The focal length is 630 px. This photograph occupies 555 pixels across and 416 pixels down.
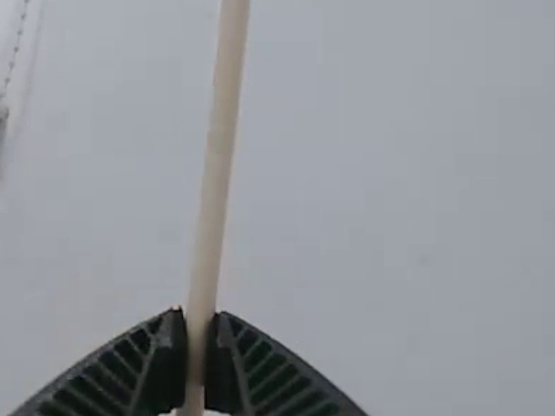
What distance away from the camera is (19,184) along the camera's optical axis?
0.500m

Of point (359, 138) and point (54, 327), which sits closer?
point (359, 138)

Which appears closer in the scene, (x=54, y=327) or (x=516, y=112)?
(x=516, y=112)

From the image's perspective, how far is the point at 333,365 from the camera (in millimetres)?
391

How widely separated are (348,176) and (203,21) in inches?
5.67

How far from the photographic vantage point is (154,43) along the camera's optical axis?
43.7 centimetres

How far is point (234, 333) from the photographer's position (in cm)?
11.8

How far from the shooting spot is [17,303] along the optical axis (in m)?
0.506

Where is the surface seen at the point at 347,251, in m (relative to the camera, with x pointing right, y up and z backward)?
(0.042, -0.026, -0.384)

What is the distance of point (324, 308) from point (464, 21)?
182 millimetres

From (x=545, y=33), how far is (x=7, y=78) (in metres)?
0.390

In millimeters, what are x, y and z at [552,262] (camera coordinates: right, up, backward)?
(141, -28, -336)

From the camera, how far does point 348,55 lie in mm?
376

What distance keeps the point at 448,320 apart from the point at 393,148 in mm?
101

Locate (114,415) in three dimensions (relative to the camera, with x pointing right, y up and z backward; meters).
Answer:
(-0.024, -0.031, -0.095)

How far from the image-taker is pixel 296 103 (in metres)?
0.393

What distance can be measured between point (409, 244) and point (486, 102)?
0.088 metres

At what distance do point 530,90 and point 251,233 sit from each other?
0.182 m

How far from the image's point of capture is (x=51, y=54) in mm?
479

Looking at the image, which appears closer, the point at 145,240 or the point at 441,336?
the point at 441,336

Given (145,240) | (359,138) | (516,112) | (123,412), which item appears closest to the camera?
(123,412)

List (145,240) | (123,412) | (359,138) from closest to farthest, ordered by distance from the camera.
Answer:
(123,412) < (359,138) < (145,240)

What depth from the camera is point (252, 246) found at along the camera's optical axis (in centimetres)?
41.2
